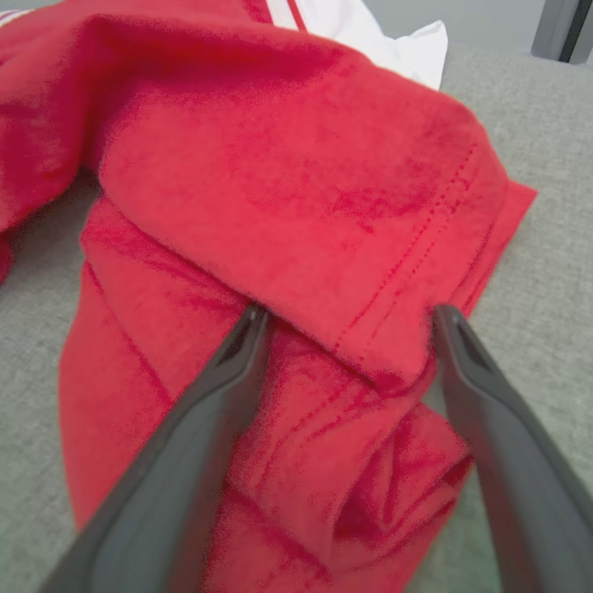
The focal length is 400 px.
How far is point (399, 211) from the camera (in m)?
0.114
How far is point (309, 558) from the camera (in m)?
0.078
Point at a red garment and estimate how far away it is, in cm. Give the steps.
Location: (313, 196)
Opposite edges: (64, 451), (279, 30)
Span in pixels = sqrt((279 - 64)**2 + (451 - 30)**2) = 473 px
Physical span ~ 12.7 cm
Distance = focal length * physical span / span in pixels = 400 * 12.7 / 473 = 10.7 cm
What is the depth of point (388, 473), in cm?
8.3
